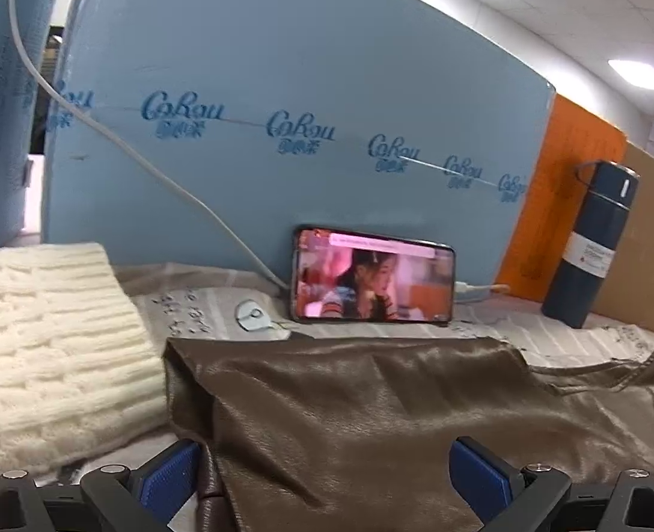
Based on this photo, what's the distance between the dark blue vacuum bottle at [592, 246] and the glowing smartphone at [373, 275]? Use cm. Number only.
31.7
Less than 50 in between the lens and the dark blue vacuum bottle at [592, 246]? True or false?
true
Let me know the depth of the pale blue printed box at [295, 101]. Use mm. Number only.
281
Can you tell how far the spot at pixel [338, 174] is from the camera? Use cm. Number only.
31.9
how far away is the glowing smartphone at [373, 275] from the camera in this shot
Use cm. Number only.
34.0
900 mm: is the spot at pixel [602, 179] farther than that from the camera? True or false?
false
